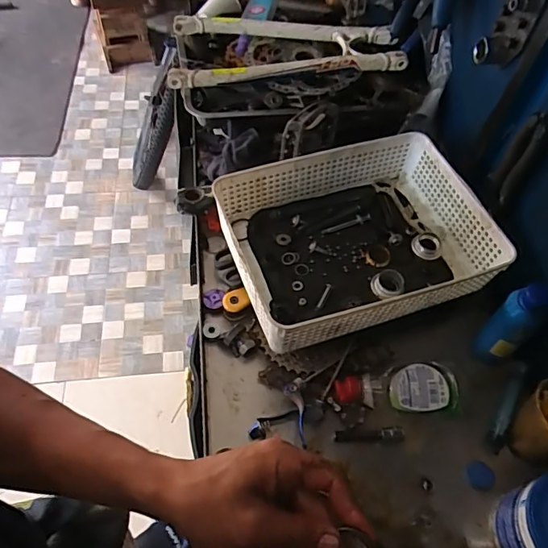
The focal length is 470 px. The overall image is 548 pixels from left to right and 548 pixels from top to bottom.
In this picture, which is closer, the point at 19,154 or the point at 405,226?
the point at 405,226

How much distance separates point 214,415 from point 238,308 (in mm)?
140

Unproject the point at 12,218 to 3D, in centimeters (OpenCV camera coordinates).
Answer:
(-98.3, -20.8, 175.3)

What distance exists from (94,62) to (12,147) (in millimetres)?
657

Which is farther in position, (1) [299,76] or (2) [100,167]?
(2) [100,167]

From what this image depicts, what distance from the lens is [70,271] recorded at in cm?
165.2

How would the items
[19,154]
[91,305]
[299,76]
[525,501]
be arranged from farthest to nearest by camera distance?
[19,154], [91,305], [299,76], [525,501]

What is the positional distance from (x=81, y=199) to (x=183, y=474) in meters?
1.691

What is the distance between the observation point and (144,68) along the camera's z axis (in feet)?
7.419

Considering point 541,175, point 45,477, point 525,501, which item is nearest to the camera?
point 45,477

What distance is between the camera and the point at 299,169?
0.659 m

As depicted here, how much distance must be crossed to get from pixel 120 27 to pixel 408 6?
70.68 inches

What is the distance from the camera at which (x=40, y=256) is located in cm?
167.2

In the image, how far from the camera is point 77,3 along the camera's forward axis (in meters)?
2.392

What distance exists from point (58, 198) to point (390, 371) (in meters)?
1.622

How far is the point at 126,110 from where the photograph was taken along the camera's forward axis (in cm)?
210.5

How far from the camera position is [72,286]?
63.62 inches

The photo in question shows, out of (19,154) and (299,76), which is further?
(19,154)

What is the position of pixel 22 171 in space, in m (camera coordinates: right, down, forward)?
(-1.009, -0.412, 1.868)

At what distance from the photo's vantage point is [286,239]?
0.658 m

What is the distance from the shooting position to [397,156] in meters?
0.706

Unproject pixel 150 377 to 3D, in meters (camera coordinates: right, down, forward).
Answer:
(-0.392, 0.328, 1.476)

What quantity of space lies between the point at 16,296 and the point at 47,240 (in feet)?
0.783
